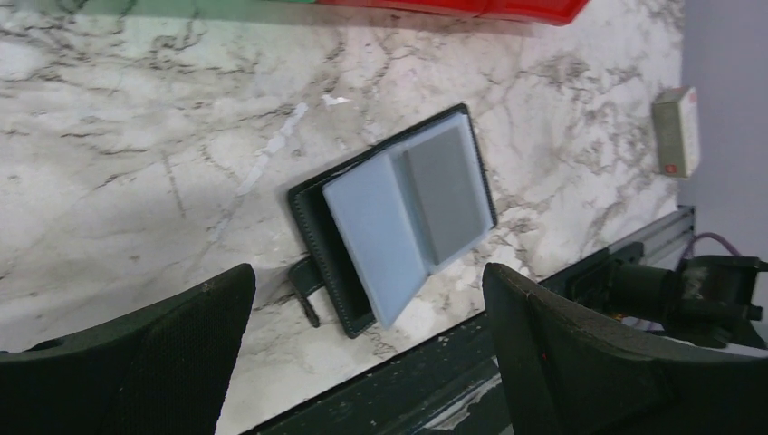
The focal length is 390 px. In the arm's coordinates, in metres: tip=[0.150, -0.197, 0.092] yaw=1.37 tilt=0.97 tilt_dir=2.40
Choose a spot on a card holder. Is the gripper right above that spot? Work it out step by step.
Card holder: pixel (326, 269)
Where the gripper would land: (279, 245)
Error right in the image ≈ 0.026 m
Error up in the image ≈ -0.016 m
Image right, in the arm's axes = (cos(yaw), sin(yaw)) = (cos(1.37), sin(1.37)) = (0.199, 0.980)
Image up, in the arm's axes = (-sin(yaw), cos(yaw)) = (-0.980, 0.199)
Move = error right × image right + error up × image up = 0.026 × (0.199, 0.980) + (-0.016) × (-0.980, 0.199) = (0.021, 0.022) m
Target = tip + move = (0.150, -0.197) + (0.021, 0.022) = (0.171, -0.175) m
Distance to move = √(0.021² + 0.022²) = 0.030 m
Lined up (within 0.02 m)? 0.030 ≥ 0.02, so no
